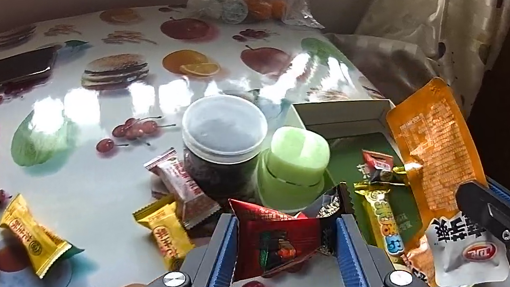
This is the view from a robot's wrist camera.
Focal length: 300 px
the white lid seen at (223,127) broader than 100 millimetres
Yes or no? No.
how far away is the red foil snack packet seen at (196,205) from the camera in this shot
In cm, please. The red foil snack packet seen at (196,205) sits about 22.8 centimetres away.
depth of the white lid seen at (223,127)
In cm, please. Roughly 23.0 centimetres from the viewpoint.
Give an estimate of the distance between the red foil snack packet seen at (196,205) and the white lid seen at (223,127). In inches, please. It's about 2.6 inches.
